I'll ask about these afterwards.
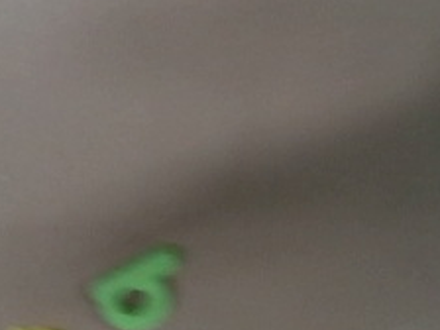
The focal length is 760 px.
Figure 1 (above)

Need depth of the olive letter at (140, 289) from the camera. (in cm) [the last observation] Approximately 28.1 centimetres.
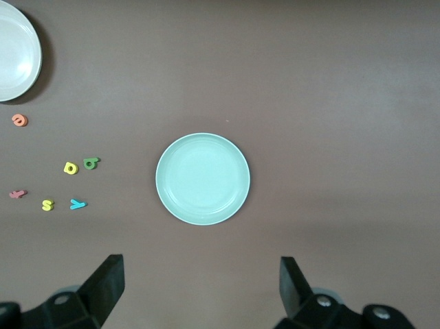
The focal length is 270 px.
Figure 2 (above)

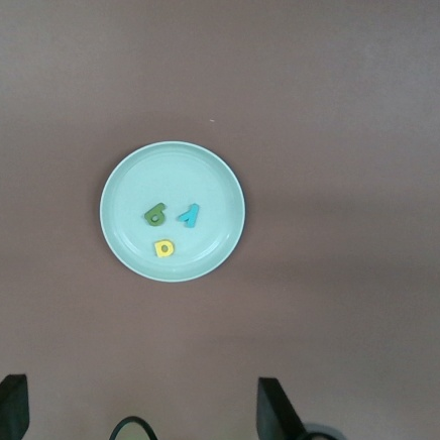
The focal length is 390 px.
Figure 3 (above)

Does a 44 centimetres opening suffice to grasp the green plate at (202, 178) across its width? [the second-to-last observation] Yes
